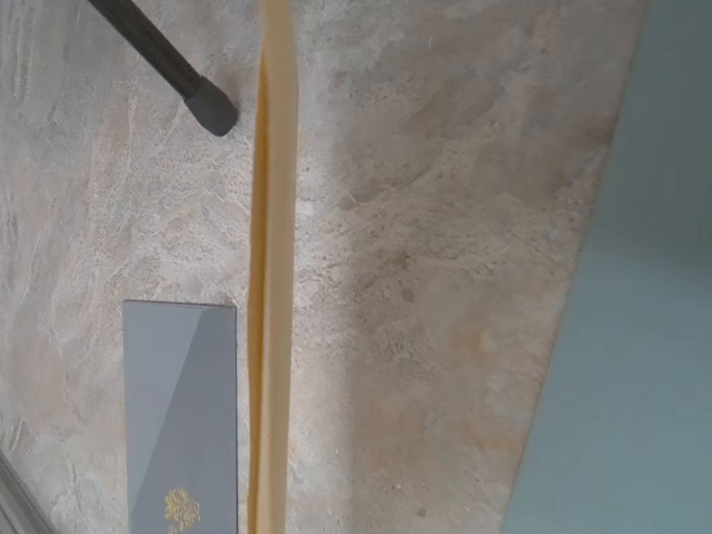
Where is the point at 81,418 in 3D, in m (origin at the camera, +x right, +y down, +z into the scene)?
(-0.220, 0.113, 0.356)

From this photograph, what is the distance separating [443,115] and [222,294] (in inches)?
5.53

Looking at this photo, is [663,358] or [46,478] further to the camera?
[46,478]

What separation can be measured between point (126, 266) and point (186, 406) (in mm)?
104

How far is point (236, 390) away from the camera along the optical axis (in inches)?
10.34

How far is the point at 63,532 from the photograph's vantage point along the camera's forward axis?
37.7 centimetres

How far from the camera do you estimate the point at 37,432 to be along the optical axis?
1.322 ft

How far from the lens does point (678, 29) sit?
168 millimetres

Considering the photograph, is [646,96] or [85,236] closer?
[646,96]

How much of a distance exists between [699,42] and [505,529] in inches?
6.00

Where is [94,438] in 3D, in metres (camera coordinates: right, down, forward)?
(-0.203, 0.124, 0.346)

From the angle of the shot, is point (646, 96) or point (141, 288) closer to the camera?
point (646, 96)

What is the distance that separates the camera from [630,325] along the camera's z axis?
0.566ft

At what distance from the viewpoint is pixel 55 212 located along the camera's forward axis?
14.86 inches

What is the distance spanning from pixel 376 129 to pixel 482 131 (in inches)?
1.71

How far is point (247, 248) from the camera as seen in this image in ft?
0.846

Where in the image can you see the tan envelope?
[272, 225]

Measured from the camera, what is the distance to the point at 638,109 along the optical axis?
0.567 feet
